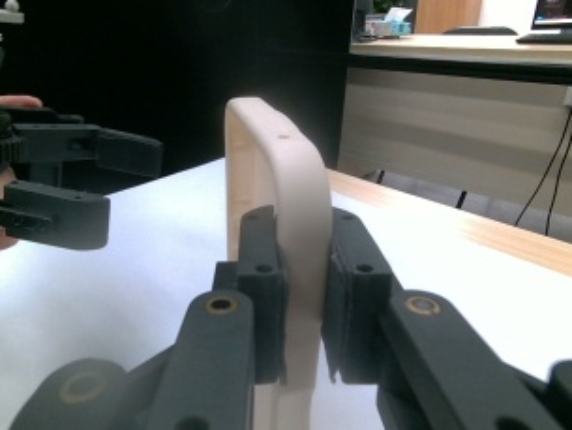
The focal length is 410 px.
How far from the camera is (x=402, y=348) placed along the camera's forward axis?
0.064 metres

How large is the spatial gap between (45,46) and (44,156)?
1.115 m

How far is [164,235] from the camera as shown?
43.3 cm

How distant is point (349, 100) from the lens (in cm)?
172.8

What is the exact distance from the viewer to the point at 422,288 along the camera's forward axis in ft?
1.136

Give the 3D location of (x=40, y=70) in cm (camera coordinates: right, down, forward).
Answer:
(-69.8, -41.1, 110.6)

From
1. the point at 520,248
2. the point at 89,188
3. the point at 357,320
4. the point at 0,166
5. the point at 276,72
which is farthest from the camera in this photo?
the point at 276,72

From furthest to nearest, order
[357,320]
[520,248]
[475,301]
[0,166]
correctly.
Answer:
[520,248], [475,301], [0,166], [357,320]

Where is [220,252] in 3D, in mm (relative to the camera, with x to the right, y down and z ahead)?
(-65, 37, 399)

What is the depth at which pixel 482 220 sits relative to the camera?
48.7 centimetres

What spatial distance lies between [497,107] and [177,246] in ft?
4.216

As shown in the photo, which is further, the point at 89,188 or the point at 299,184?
the point at 89,188

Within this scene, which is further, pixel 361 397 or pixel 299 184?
pixel 361 397

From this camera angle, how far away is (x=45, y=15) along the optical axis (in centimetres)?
107.2

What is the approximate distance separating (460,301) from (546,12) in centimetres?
159.7

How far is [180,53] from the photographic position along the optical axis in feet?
4.628

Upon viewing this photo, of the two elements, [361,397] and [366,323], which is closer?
[366,323]

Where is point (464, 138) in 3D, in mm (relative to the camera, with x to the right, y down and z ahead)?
(620, -269, 1464)

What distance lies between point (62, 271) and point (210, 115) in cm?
128.4

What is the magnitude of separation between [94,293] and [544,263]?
1.383 feet

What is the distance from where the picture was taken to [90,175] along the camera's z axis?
4.288 ft

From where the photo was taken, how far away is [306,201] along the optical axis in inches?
3.35

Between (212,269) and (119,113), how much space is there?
1.131 metres
